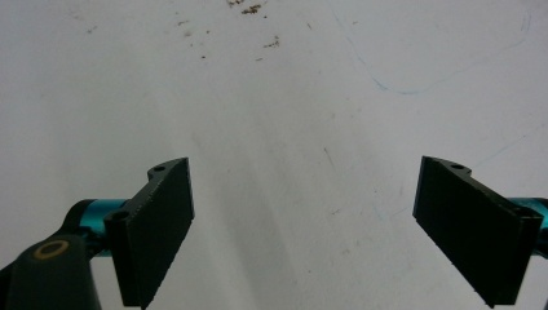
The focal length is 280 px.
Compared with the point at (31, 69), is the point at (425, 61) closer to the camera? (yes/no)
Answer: no
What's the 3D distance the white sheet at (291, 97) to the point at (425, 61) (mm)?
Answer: 120 mm
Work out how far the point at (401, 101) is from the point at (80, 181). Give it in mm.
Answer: 237 mm
